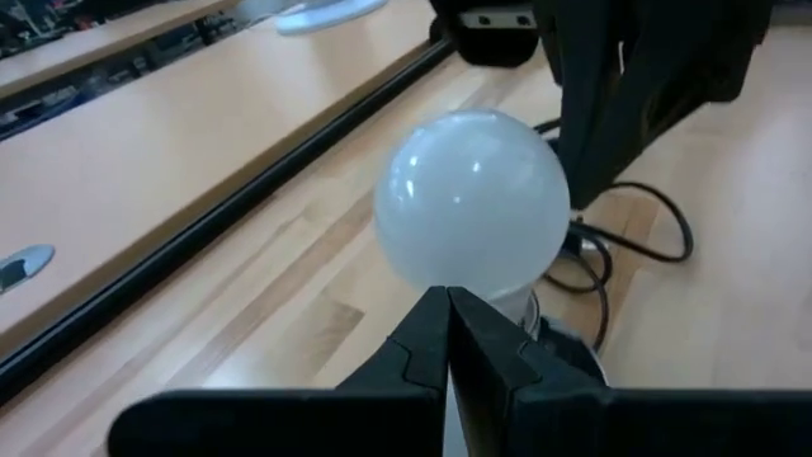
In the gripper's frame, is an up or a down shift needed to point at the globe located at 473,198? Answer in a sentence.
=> You'd move up.
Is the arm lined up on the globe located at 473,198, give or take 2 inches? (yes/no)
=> yes
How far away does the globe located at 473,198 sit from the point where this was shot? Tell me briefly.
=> Roughly 4.2 inches from the viewpoint.
